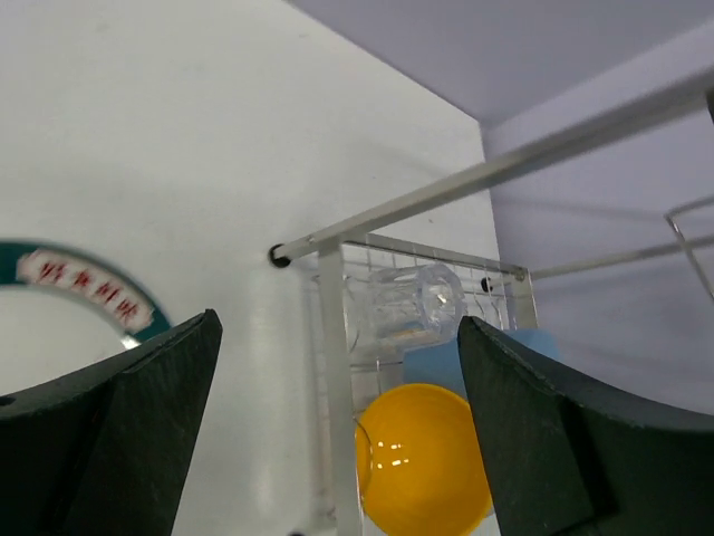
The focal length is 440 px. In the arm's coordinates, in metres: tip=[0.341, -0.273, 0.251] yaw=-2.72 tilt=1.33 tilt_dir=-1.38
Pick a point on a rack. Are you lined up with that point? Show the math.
Rack: at (681, 99)
Going straight down, the gripper lands at: (116, 376)
Error right in the picture ≈ 0.105 m
Error up in the picture ≈ 0.101 m
Picture right, in the arm's axes = (cos(yaw), sin(yaw)) = (cos(-2.72), sin(-2.72)) = (-0.912, -0.409)
Picture up, in the arm's axes = (-sin(yaw), cos(yaw)) = (0.409, -0.912)
Move = error right × picture right + error up × picture up = 0.105 × (-0.912, -0.409) + 0.101 × (0.409, -0.912) = (-0.054, -0.135) m
Target = tip + move = (0.341, -0.273) + (-0.054, -0.135) = (0.287, -0.408) m
Length of the move = √((-0.054)² + (-0.135)²) = 0.145 m
Lined up (within 0.02 m)? 0.145 ≥ 0.02, so no
